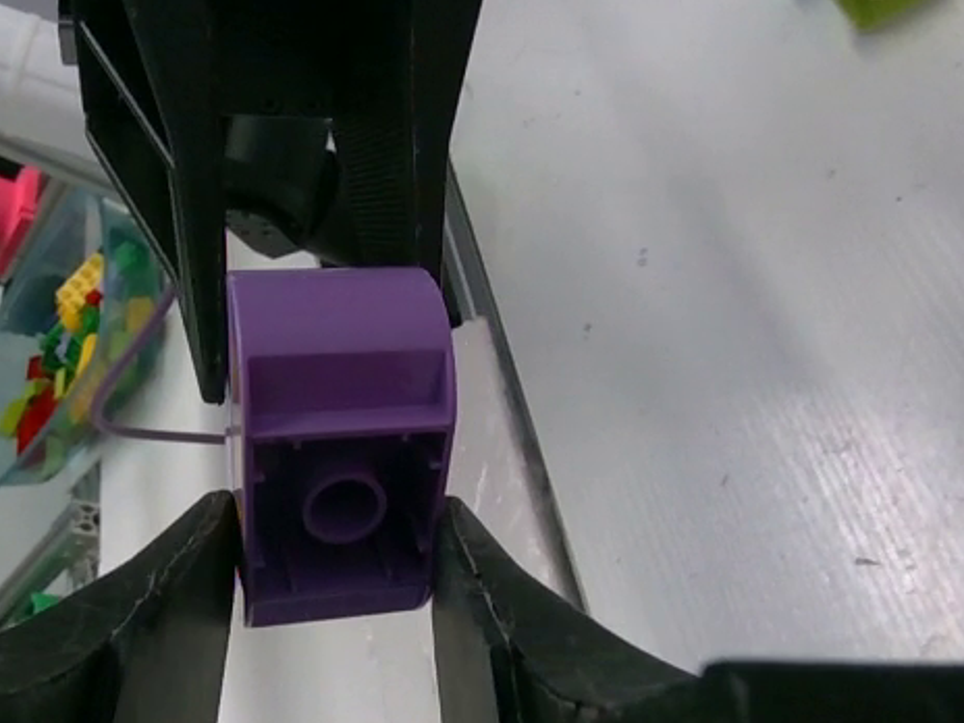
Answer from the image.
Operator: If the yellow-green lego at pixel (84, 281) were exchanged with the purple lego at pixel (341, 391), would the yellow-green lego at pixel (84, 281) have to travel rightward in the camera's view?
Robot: yes
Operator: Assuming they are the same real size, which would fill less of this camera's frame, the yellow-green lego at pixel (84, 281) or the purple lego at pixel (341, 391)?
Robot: the yellow-green lego
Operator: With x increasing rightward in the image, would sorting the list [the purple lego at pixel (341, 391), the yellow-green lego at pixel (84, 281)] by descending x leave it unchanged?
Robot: yes
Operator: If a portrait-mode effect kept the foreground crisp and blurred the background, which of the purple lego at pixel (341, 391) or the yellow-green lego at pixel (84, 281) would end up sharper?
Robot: the purple lego
